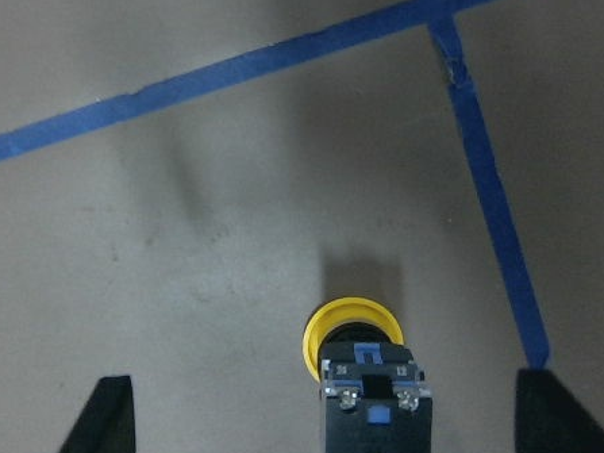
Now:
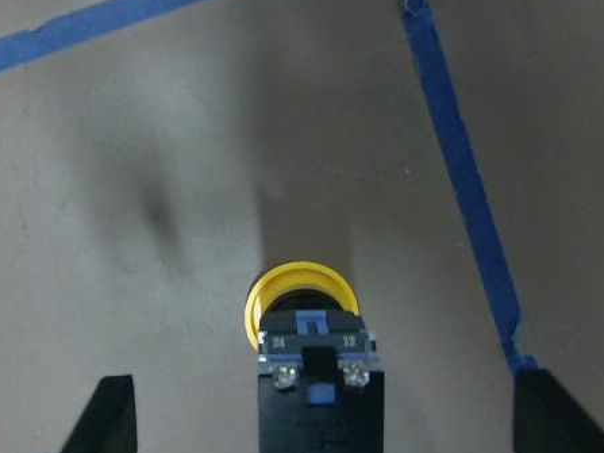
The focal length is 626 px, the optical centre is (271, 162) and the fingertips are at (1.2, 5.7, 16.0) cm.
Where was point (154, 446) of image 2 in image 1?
out of view
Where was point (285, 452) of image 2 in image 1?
out of view
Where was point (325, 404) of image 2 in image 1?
[382, 424]
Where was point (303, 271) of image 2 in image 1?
[356, 306]
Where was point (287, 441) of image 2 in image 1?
out of view
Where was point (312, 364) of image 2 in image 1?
[371, 389]
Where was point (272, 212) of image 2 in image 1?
[330, 255]
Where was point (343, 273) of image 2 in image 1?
[391, 309]
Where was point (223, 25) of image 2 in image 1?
[292, 92]
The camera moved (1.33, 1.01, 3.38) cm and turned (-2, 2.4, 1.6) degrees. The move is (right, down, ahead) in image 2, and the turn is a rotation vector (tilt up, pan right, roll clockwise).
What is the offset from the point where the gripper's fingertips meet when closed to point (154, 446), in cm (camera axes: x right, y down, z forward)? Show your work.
Match in image 1: out of view, so can't triangulate
Depth ≈ 22.7 cm
Right of the camera = (x − centre x) × depth ÷ focal length = (154 − 271) × 22.7 ÷ 626 = -4.2 cm
Down from the camera = (y − centre y) × depth ÷ focal length = (446 − 162) × 22.7 ÷ 626 = 10.3 cm
From the fingertips = (right, down, depth) − fingertips = (-4.2, 10.3, 22.7) − (1.2, 5.7, 16.0) = (-5.4, 4.6, 6.7) cm
Between the fingers? no
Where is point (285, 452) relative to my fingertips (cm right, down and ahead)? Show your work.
Match in image 1: out of view, so can't triangulate
Depth ≈ 14.5 cm
Right of the camera = (x − centre x) × depth ÷ focal length = (285 − 271) × 14.5 ÷ 626 = 0.3 cm
Down from the camera = (y − centre y) × depth ÷ focal length = (452 − 162) × 14.5 ÷ 626 = 6.7 cm
From the fingertips = (right, down, depth) − fingertips = (0.3, 6.7, 14.5) − (1.2, 5.7, 16.0) = (-0.9, 1.0, -1.5) cm
Between the fingers? yes
